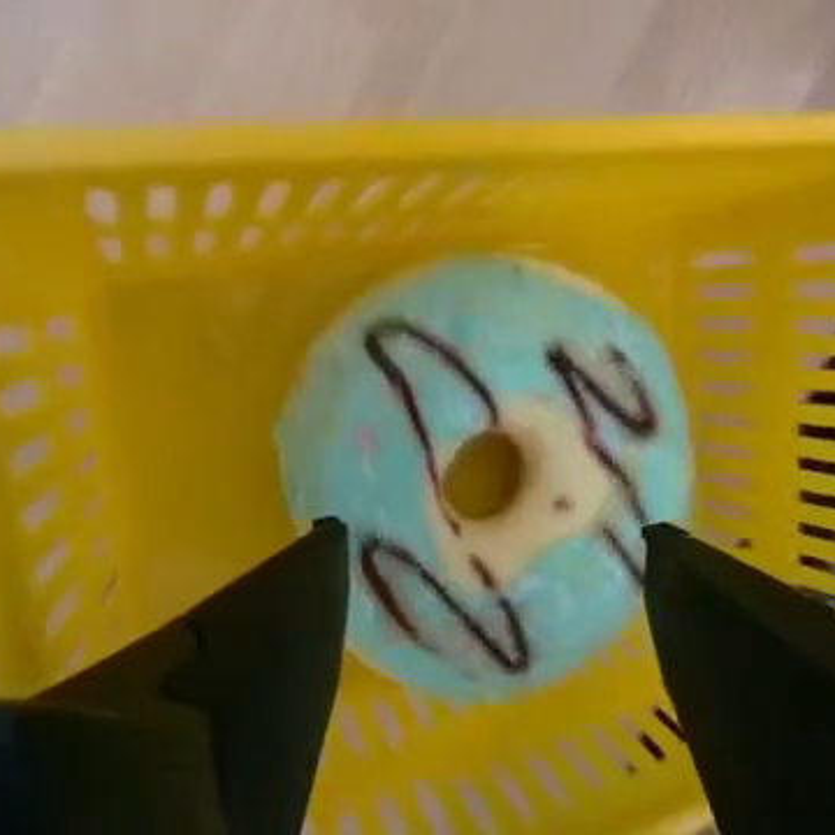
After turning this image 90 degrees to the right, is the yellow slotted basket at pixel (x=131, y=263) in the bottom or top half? top
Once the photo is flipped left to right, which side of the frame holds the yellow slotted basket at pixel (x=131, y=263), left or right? right
